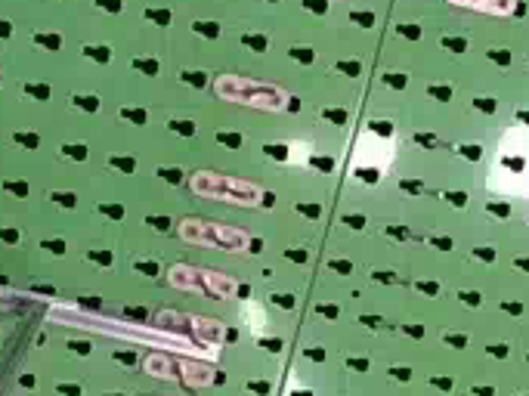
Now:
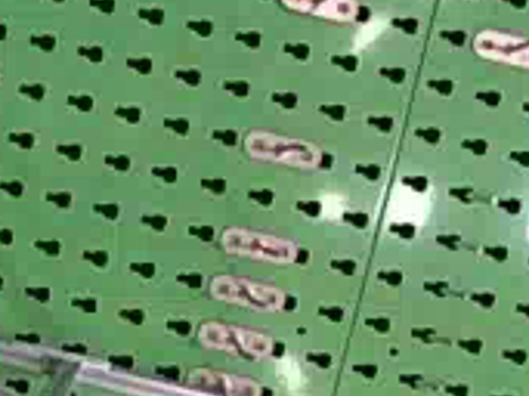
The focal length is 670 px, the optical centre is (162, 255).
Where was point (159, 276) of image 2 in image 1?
[127, 218]
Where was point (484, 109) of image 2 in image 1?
[449, 56]
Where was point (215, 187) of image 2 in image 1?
[183, 129]
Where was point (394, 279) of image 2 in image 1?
[357, 223]
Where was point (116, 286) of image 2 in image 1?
[84, 227]
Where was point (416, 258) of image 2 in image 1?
[379, 202]
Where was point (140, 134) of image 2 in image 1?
[109, 74]
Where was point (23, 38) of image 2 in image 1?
out of view
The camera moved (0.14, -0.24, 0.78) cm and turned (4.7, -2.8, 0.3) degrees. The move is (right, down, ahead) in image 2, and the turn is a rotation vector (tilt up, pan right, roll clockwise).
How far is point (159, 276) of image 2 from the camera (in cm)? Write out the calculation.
Match in image 1: (127, 218)
Lens distortion: small
With the camera's turn undone = (127, 218) rotated by (-4.7, 2.8, -0.3) degrees = (160, 273)
Shift in y = 273 - 276 = -3 px, too small to triangulate
Estimated depth ~ 72.1 cm
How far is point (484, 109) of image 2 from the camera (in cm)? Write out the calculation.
Match in image 1: (449, 56)
Lens distortion: small
With the camera's turn undone = (449, 56) rotated by (-4.7, 2.8, -0.3) degrees = (481, 109)
Shift in x = 481 - 484 = -3 px, too small to triangulate
Estimated depth ~ 70.0 cm
